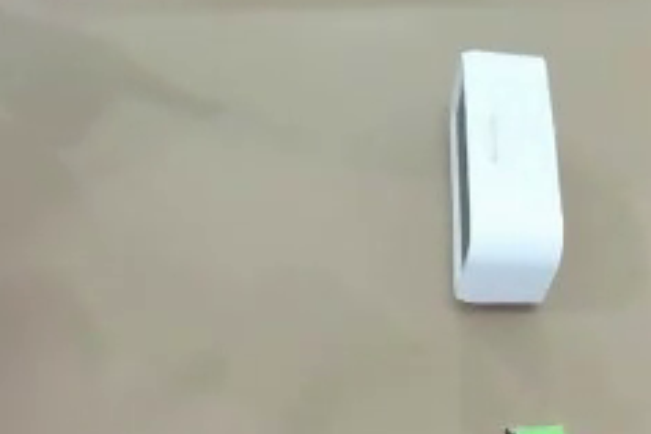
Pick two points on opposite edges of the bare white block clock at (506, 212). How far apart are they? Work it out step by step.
Physical size ≈ 14.1 cm
Endpoints: (506, 53), (506, 306)
Apparent size = 306 - 53 = 253 px
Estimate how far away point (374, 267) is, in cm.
55.5
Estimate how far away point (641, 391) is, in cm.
50.1
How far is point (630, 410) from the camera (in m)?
0.50
